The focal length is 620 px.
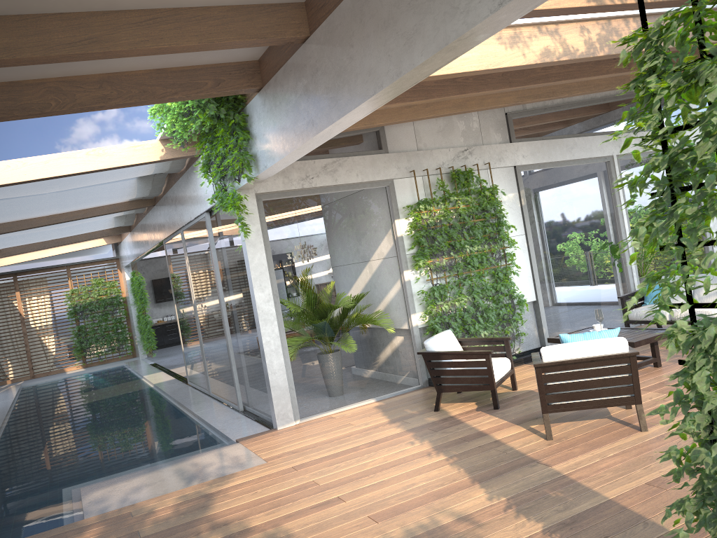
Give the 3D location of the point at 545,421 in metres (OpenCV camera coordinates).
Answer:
(1.53, 1.25, 5.11)

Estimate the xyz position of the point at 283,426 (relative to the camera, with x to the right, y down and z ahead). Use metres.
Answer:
(-0.84, 1.77, 6.96)

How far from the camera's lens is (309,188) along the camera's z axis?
730cm

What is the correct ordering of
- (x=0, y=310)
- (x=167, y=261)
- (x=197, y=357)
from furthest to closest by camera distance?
1. (x=0, y=310)
2. (x=167, y=261)
3. (x=197, y=357)

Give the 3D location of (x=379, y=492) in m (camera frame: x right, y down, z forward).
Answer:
(0.16, 1.64, 4.57)

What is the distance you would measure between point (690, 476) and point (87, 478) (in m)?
6.14

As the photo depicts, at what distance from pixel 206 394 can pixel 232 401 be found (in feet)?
5.54

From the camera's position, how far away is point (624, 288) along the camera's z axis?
9.53m

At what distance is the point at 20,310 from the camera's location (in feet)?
58.3

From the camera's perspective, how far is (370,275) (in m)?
7.62

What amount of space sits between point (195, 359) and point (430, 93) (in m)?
6.49

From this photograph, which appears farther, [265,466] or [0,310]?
[0,310]

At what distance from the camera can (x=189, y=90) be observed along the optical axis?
540 cm

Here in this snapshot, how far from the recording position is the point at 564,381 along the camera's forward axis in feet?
16.6

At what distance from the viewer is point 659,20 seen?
2.14 meters

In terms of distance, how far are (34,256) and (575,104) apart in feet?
46.9

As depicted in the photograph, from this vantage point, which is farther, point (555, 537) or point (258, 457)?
point (258, 457)

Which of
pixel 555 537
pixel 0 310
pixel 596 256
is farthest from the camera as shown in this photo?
pixel 0 310

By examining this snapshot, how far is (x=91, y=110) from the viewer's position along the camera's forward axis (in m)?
5.14

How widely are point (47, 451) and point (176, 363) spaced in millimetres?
7264

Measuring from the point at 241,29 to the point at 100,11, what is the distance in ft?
3.04

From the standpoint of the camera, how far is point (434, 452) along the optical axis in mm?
5234

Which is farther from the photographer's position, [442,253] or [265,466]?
[442,253]
